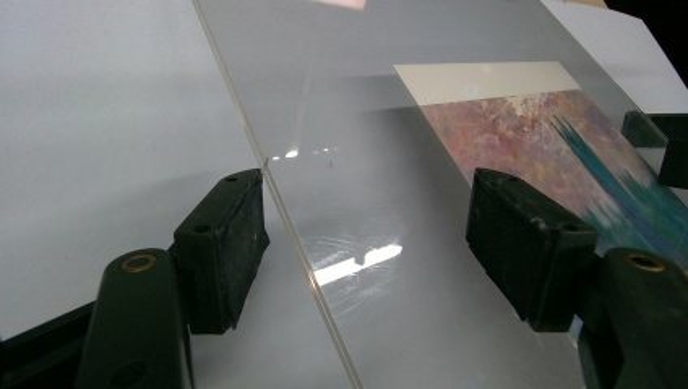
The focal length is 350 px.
The surface at x=606, y=308 is at a depth of 5.9 cm.
The distance from the camera to the surface at x=664, y=70 minus the distance to the surface at x=573, y=114 comes out to 21.0 cm.
In camera coordinates, the surface at x=680, y=172 has a depth of 16.5 cm.
From the lens, the surface at x=378, y=156 is about 15.7 cm away.
The photo places the surface at x=369, y=99 at a depth of 16.6 cm.
From the lens, the surface at x=406, y=104 is about 17.7 cm away.
